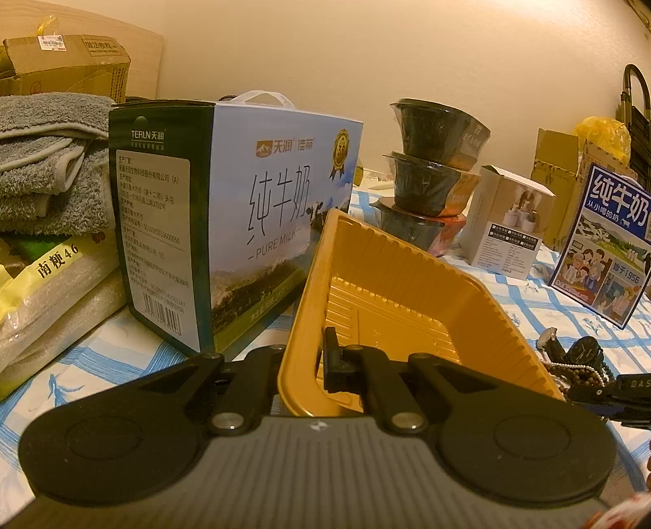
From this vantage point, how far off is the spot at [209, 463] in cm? approximately 4.5 centimeters
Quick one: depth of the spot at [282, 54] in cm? approximately 99.6 centimeters
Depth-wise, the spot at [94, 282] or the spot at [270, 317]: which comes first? the spot at [94, 282]
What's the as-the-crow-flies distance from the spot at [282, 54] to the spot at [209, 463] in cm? approximately 129.5 centimeters
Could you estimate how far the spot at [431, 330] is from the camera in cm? approximately 32.6 centimeters
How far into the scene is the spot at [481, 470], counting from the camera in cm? approximately 4.1 centimeters
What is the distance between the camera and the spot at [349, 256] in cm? approximately 33.4 centimeters
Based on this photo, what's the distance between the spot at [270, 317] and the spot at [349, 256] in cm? approximately 10.9 centimeters
